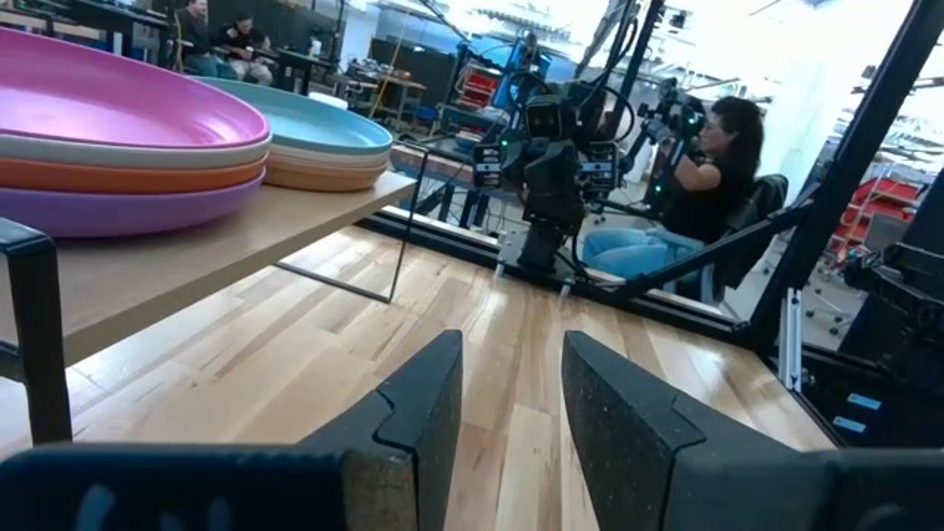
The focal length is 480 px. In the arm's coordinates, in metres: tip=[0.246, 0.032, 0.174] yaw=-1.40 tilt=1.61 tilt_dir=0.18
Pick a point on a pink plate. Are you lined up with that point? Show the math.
Pink plate: at (83, 95)
Going straight down, the gripper lands: below the image
Offset right in the image ≈ -0.246 m
Offset up in the image ≈ 0.191 m
Image right, in the arm's axes = (cos(yaw), sin(yaw)) = (cos(-1.40), sin(-1.40)) = (0.170, -0.985)
Image up, in the arm's axes = (-sin(yaw), cos(yaw)) = (0.985, 0.170)
Move = offset right × image right + offset up × image up = -0.246 × (0.170, -0.985) + 0.191 × (0.985, 0.170) = (0.146, 0.275) m
Target = tip + move = (0.246, 0.032) + (0.146, 0.275) = (0.392, 0.307) m
Distance to move = √(0.146² + 0.275²) = 0.311 m
Lined up (within 0.02 m)? 0.311 ≥ 0.02, so no
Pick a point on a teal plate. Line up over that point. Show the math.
Teal plate: at (313, 126)
Going straight down, the gripper lands: below the image
Offset right in the image ≈ -0.174 m
Offset up in the image ≈ 0.378 m
Image right, in the arm's axes = (cos(yaw), sin(yaw)) = (cos(-1.40), sin(-1.40)) = (0.170, -0.985)
Image up, in the arm's axes = (-sin(yaw), cos(yaw)) = (0.985, 0.170)
Move = offset right × image right + offset up × image up = -0.174 × (0.170, -0.985) + 0.378 × (0.985, 0.170) = (0.343, 0.236) m
Target = tip + move = (0.246, 0.032) + (0.343, 0.236) = (0.589, 0.268) m
Distance to move = √(0.343² + 0.236²) = 0.416 m
Lined up before the move (within 0.02 m)? 0.416 ≥ 0.02, so no
